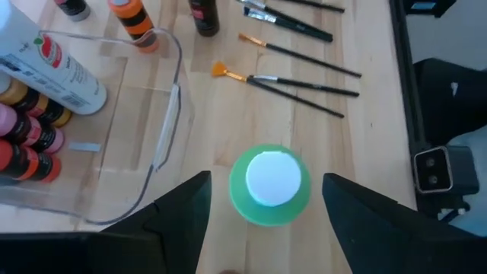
Prompt: Is the smooth white cap near <272, 176> small enough across to fit a 5.5 cm opening?
A: Yes
B: No
Response: A: Yes

Prompt: How far from the camera would you say the smooth white cap near <272, 176> is?
A: 12.2 cm
B: 5.7 cm
C: 2.6 cm
Response: A: 12.2 cm

